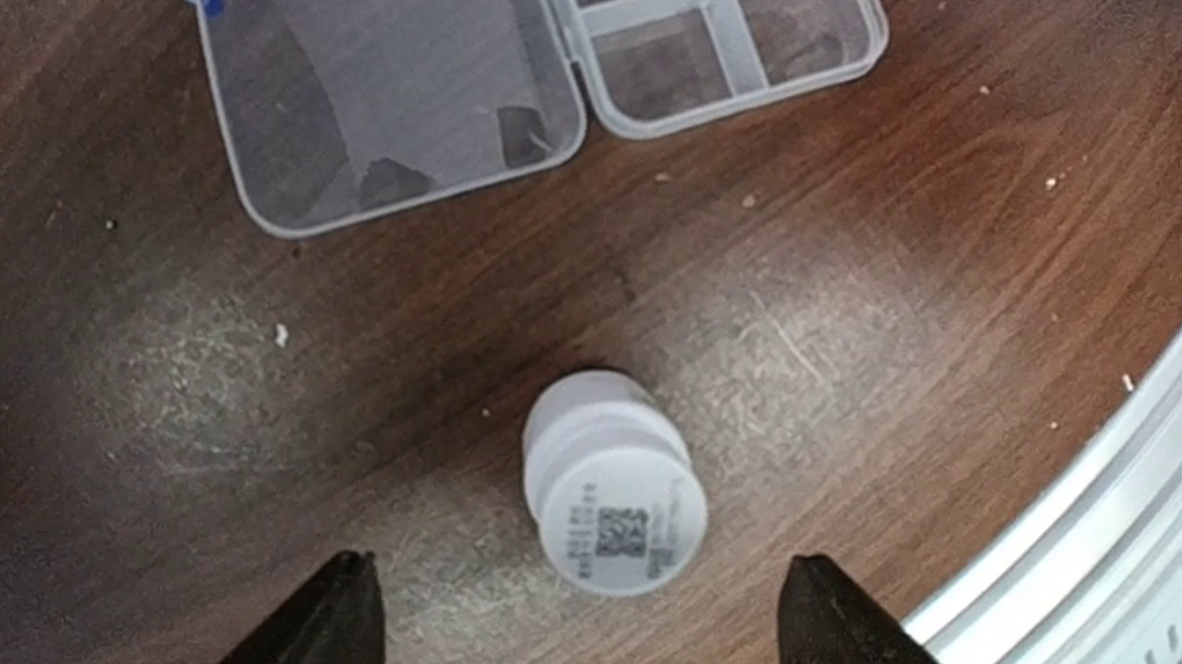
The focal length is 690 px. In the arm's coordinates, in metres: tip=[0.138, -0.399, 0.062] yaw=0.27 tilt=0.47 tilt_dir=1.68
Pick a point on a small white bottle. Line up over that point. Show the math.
Small white bottle: pixel (613, 492)
Spot straight below the gripper: (582, 588)
Error right in the picture ≈ 0.005 m
Error up in the picture ≈ 0.016 m
Picture right, in the arm's axes = (cos(yaw), sin(yaw)) = (cos(0.27), sin(0.27)) = (0.964, 0.267)
Picture up, in the arm's axes = (-sin(yaw), cos(yaw)) = (-0.267, 0.964)
Move = error right * picture right + error up * picture up = 0.005 * (0.964, 0.267) + 0.016 * (-0.267, 0.964) = (0.001, 0.017) m
Goal = tip + move = (0.138, -0.399) + (0.001, 0.017) = (0.139, -0.382) m
Length of the move = sqrt(0.001^2 + 0.017^2) = 0.017 m
Lined up already (within 0.02 m)? 0.017 < 0.02, so yes
